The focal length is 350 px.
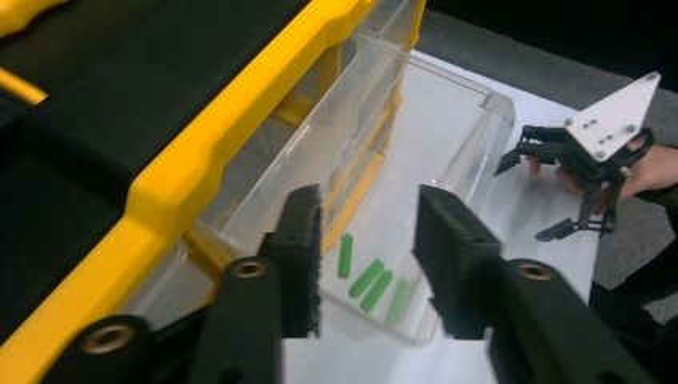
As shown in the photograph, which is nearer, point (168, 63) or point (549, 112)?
point (168, 63)

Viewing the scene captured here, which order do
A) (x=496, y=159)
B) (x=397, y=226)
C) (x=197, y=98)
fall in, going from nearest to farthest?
(x=197, y=98) < (x=496, y=159) < (x=397, y=226)

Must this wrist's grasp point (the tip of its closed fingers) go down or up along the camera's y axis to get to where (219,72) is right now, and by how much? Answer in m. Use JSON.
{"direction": "up", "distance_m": 0.050}

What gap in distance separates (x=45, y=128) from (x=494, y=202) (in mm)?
473

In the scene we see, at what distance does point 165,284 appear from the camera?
0.120 m

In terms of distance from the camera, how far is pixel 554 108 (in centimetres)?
54.7

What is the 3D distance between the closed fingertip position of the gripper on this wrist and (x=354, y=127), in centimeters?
12.8

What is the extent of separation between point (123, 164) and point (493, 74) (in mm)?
1579

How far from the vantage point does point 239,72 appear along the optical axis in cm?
12.9

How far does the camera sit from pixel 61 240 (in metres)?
0.103

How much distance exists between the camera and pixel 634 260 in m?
1.172

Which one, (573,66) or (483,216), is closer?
(483,216)

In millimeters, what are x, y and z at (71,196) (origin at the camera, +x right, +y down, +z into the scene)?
(-85, 2, 110)

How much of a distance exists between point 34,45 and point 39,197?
8.5cm

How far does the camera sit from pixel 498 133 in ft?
0.508

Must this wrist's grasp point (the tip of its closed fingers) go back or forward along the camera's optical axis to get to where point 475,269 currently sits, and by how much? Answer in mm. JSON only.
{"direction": "back", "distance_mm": 37}

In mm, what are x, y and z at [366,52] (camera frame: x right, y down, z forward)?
(15, -71, 175)

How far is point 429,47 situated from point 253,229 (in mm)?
1554

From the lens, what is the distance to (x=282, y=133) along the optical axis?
0.260m

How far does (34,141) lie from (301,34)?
10.2 centimetres

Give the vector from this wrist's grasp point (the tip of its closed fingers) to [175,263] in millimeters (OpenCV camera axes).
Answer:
(-67, 18, 7)

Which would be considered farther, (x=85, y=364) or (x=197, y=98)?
(x=197, y=98)

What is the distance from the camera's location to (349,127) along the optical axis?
219 millimetres

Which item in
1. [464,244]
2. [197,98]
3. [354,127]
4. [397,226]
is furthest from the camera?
[397,226]

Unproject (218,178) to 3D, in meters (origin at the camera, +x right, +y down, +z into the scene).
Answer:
(-0.041, -0.004, 0.120)

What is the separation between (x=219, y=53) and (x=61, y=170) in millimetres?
67

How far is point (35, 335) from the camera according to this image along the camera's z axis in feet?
0.298
